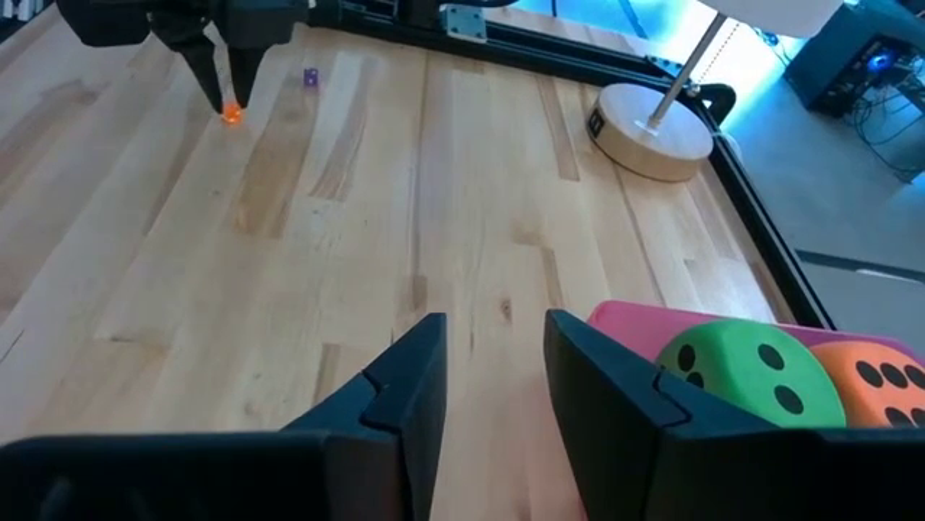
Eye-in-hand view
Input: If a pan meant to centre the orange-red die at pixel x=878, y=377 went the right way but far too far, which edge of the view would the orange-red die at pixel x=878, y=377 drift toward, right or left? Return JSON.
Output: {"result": "left"}
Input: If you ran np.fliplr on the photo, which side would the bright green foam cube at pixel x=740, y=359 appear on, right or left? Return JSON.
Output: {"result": "left"}
